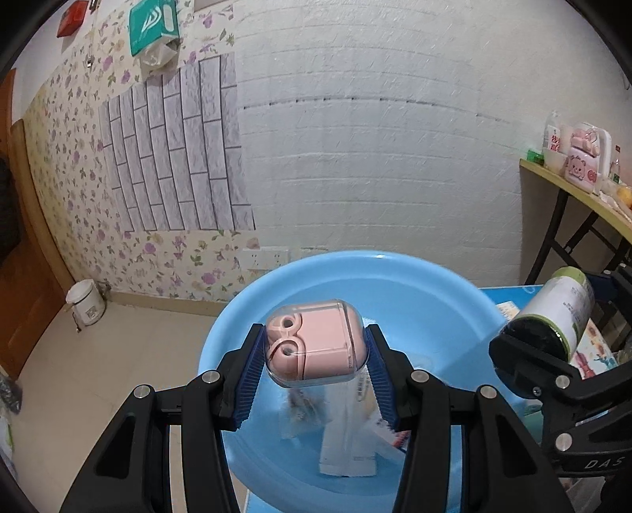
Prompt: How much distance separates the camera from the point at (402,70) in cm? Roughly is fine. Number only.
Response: 46

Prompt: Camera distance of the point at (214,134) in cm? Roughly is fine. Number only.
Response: 61

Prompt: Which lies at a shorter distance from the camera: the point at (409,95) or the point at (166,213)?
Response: point at (409,95)

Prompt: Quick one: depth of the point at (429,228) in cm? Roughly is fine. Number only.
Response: 73

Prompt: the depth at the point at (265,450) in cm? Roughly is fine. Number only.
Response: 14

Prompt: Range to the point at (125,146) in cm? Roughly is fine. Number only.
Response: 62

